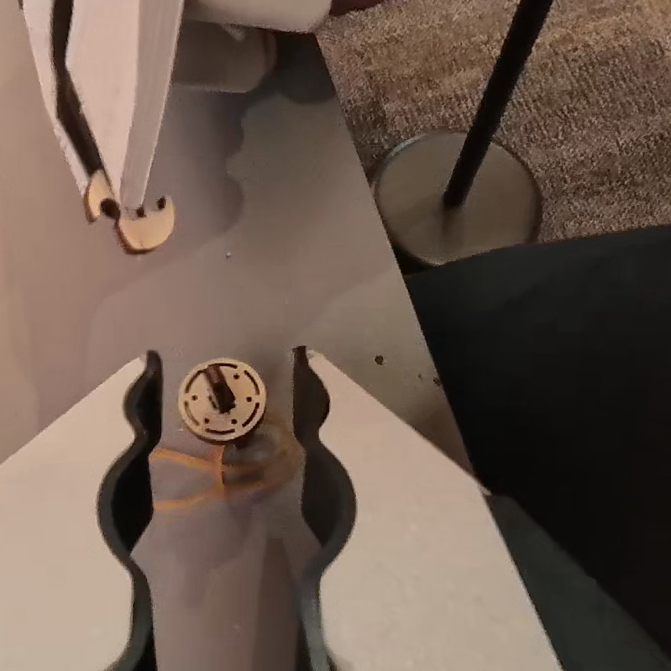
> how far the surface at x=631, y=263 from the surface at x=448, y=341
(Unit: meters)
0.069 metres
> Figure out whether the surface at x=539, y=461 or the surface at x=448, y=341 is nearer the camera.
the surface at x=539, y=461
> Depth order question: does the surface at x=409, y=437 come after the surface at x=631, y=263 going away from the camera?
no
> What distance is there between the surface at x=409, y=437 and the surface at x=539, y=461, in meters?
0.129 metres
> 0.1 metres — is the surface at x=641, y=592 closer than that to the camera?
no
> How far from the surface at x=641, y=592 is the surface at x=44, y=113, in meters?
0.227 metres
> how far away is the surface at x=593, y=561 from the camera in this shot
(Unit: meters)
0.200 metres
